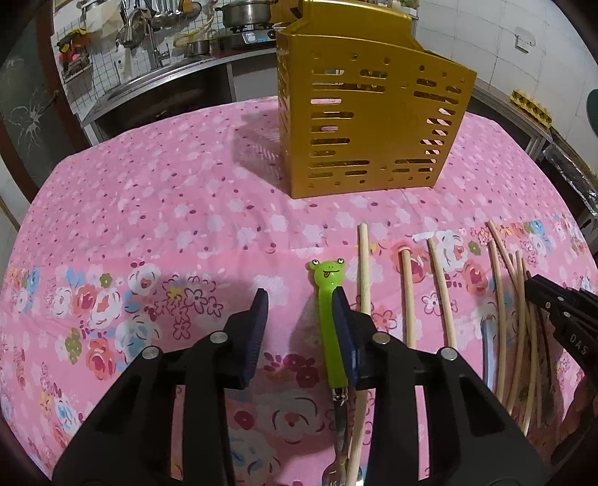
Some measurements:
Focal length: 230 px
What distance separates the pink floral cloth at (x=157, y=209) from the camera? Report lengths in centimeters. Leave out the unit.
18.5
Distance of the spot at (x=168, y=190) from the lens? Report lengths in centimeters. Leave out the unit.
19.9
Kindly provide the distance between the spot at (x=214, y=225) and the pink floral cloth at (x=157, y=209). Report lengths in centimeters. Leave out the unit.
6.7
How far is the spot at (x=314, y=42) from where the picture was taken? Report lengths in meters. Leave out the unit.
0.092
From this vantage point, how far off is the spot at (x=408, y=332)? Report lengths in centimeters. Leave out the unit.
12.6
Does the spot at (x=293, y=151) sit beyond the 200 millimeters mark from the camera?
nope
